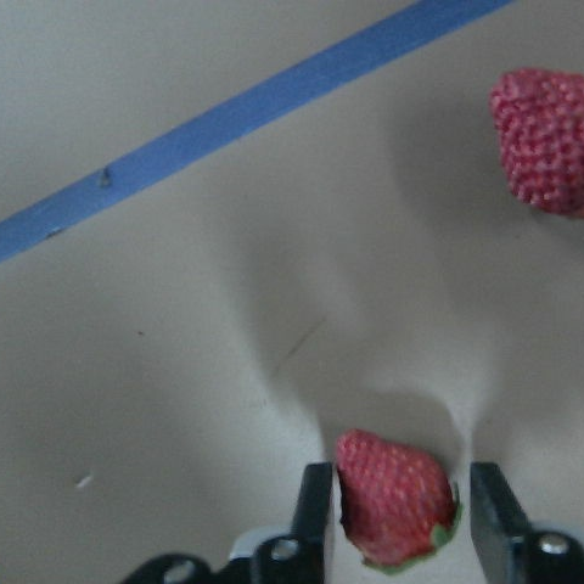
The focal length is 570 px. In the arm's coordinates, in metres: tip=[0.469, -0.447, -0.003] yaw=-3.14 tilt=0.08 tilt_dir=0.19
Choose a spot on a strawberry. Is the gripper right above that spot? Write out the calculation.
Strawberry: at (577, 133)
Going straight down, the gripper lands at: (401, 497)
Gap right in the picture ≈ 0.037 m
Gap up in the picture ≈ 0.095 m
Picture right, in the arm's axes = (cos(yaw), sin(yaw)) = (cos(-3.14), sin(-3.14)) = (-1.000, -0.002)
Picture up, in the arm's axes = (-sin(yaw), cos(yaw)) = (0.002, -1.000)
Move = gap right × picture right + gap up × picture up = 0.037 × (-1.000, -0.002) + 0.095 × (0.002, -1.000) = (-0.037, -0.095) m
New position = tip + move = (0.469, -0.447) + (-0.037, -0.095) = (0.432, -0.542) m
Distance to move = √((-0.037)² + (-0.095)²) = 0.102 m
Lined up (within 0.02 m)? 0.102 ≥ 0.02, so no
